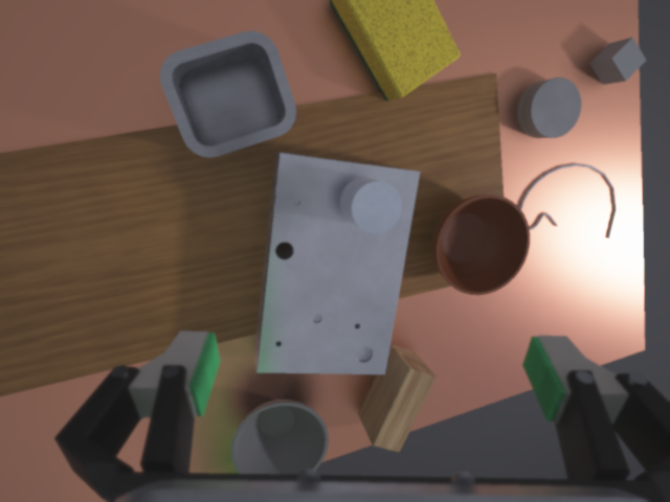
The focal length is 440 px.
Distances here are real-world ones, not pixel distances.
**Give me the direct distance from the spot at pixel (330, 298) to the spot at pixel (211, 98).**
7.8 inches

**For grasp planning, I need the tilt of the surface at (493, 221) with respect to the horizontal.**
48 deg

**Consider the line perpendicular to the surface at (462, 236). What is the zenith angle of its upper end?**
0 deg

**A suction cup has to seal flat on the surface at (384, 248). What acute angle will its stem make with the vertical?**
0 deg

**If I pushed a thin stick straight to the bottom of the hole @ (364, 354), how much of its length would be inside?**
0.2 inches

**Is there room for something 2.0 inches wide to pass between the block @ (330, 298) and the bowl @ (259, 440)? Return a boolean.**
False

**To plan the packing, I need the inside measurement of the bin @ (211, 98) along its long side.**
2.7 inches

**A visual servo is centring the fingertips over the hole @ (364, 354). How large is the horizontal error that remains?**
5.7 inches

